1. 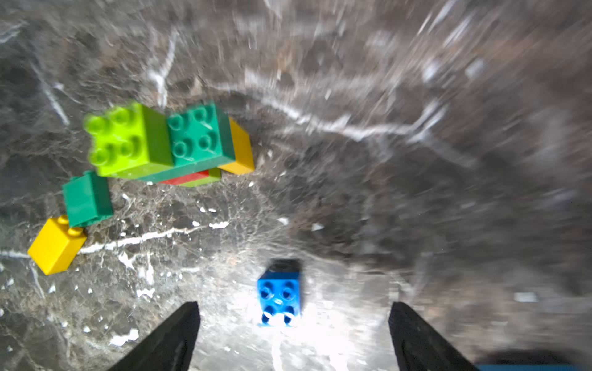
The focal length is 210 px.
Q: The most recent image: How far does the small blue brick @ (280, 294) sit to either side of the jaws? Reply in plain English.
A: The left/right gap between the gripper fingers and the small blue brick @ (280, 294) measures 1.0 cm left.
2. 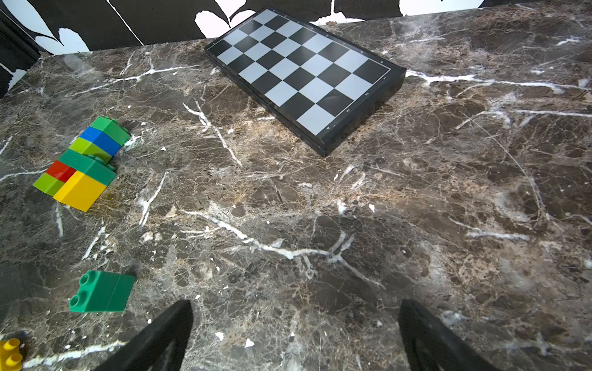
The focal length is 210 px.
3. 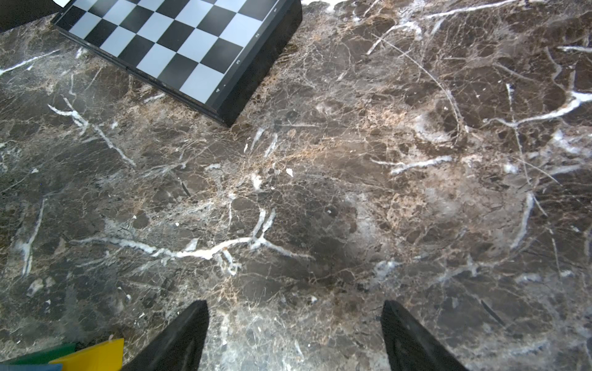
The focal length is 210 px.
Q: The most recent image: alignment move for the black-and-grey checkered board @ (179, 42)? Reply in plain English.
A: You point straight at the black-and-grey checkered board @ (179, 42) after moving 11.7 cm left and 11.9 cm up.
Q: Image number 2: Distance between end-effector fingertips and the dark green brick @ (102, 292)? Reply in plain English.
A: The Euclidean distance from the gripper fingertips to the dark green brick @ (102, 292) is 20.2 cm.
